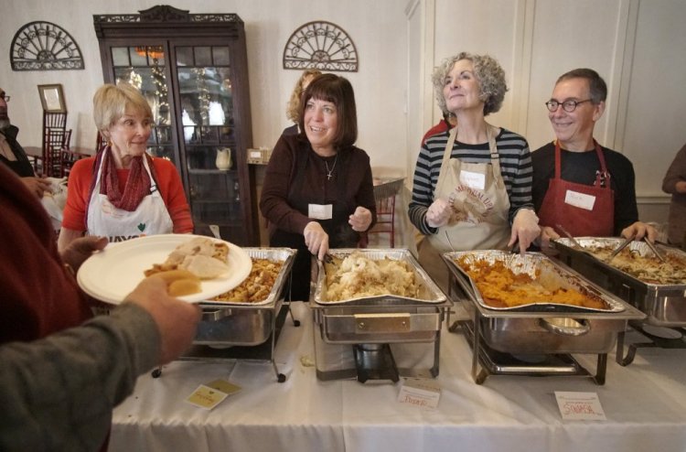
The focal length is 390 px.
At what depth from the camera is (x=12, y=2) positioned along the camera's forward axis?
450 cm

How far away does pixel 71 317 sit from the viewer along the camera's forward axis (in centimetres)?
68

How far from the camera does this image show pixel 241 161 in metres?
4.43

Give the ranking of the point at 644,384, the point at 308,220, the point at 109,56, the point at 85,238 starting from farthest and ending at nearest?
the point at 109,56, the point at 308,220, the point at 644,384, the point at 85,238

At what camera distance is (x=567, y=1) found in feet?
9.62

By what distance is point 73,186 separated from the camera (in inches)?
67.4

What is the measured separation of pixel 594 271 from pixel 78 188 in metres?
2.14

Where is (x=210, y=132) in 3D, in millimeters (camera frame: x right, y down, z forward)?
(-1489, -1056, 4434)

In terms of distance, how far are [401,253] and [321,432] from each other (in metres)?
0.78

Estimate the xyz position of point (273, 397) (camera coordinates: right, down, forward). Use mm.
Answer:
(-193, 480, 1102)

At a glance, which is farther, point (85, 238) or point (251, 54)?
point (251, 54)

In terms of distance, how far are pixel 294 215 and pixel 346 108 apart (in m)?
0.53

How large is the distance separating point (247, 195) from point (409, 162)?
6.10ft

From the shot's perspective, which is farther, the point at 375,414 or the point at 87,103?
the point at 87,103

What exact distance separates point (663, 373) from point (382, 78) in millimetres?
4008

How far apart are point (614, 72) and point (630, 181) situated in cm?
161

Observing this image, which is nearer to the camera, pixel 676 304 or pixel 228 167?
pixel 676 304

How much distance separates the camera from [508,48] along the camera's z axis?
9.82ft

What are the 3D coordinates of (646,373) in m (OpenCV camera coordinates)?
(0.92, 0.45, 1.19)

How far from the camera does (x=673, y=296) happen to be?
115cm

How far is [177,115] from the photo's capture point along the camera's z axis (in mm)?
4312

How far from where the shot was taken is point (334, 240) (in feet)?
6.18

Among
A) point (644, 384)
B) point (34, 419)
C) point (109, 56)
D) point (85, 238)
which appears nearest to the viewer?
point (34, 419)
